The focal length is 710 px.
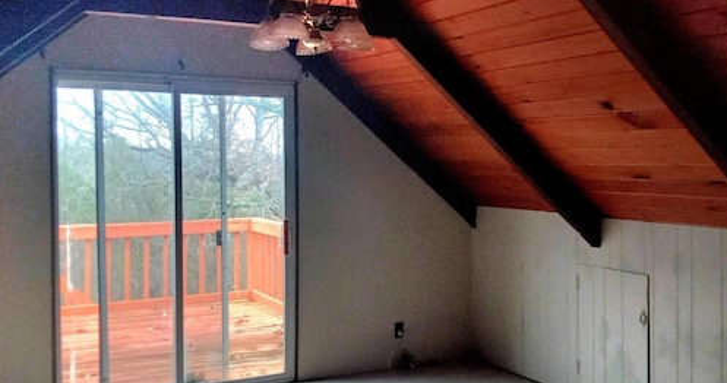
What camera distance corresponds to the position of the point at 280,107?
4805mm

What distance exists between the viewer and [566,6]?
2890 millimetres

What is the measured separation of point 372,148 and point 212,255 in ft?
4.43

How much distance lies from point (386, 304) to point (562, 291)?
4.07 feet

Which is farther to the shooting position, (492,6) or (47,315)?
(47,315)

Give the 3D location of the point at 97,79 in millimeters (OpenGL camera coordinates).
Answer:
(-1586, 667, -4192)

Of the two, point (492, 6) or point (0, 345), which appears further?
point (0, 345)

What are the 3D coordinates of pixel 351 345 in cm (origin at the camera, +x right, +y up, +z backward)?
(-8, -109, -506)

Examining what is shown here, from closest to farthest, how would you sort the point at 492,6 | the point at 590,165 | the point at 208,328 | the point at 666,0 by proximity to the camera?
1. the point at 666,0
2. the point at 492,6
3. the point at 590,165
4. the point at 208,328

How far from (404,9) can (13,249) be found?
102 inches

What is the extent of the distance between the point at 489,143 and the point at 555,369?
64.5 inches

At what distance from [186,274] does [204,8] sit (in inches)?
71.5

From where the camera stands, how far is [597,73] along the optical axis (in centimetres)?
315

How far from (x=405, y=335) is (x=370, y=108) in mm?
1682

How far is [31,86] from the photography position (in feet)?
13.2

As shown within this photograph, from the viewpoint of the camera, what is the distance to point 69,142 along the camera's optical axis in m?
4.21

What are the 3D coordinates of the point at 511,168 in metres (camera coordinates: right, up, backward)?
(0.91, 0.14, -4.40)

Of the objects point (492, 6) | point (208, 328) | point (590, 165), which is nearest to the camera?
point (492, 6)

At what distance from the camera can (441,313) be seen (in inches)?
212

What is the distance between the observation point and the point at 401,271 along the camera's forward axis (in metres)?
5.23

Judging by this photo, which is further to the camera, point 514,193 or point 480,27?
point 514,193

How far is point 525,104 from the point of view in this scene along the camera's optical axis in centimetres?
372

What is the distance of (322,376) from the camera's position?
16.2 ft
